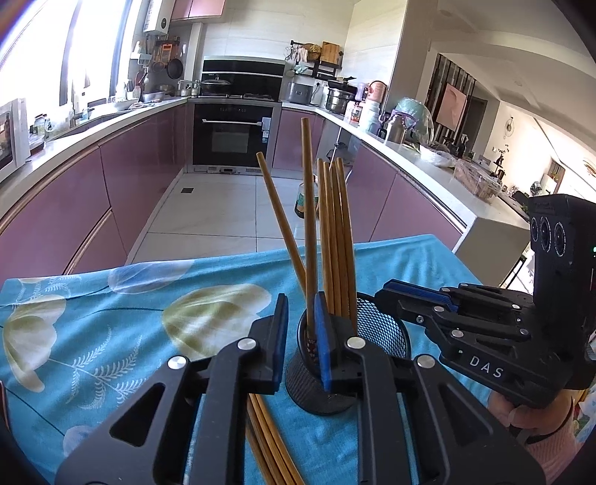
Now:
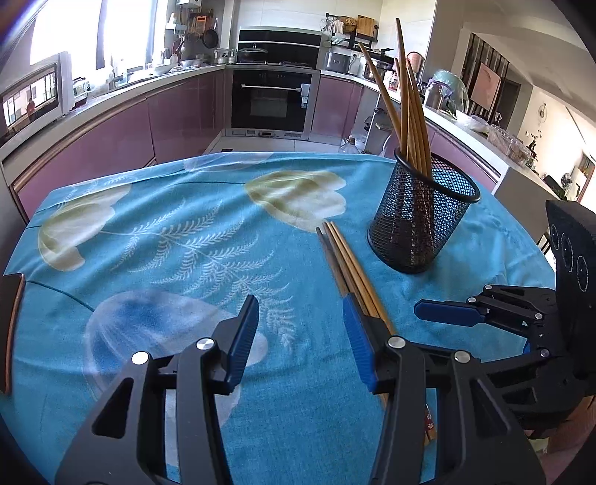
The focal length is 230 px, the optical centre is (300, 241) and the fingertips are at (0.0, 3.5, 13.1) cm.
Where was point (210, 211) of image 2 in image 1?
[131, 351]
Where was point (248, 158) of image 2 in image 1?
[167, 273]
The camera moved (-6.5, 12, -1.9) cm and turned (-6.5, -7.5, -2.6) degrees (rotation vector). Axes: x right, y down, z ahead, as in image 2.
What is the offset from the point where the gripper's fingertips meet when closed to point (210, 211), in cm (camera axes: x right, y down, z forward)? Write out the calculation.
Same point in image 1: (131, 351)
Lens distortion: too large to triangulate
Estimated depth: about 22.8 cm
Right of the camera: about -9.5 cm
Down from the camera: about -3.1 cm
Offset = (right, down, depth) - fingertips = (-9.5, -3.1, 22.8) - (0.0, 3.5, 13.1) = (-9.5, -6.6, 9.7) cm
Between the fingers? no
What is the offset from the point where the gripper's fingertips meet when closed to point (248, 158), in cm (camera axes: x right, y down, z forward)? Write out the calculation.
Same point in image 1: (167, 273)
Lens distortion: too large to triangulate
Estimated depth: about 30.6 cm
Right of the camera: about -7.3 cm
Down from the camera: about -11.7 cm
Offset = (right, down, depth) - fingertips = (-7.3, -11.7, 30.6) - (0.0, 3.5, 13.1) = (-7.3, -15.2, 17.5) cm
Between the fingers? no
